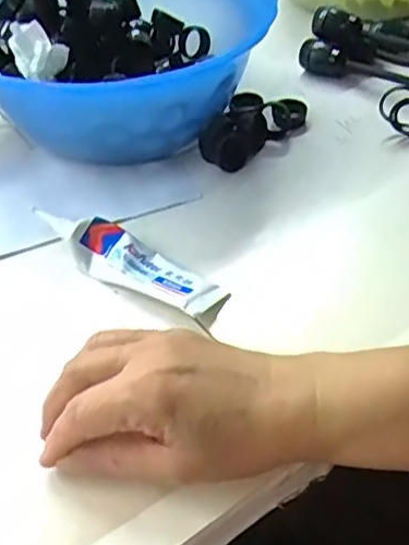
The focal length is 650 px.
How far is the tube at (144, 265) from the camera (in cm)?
41.4
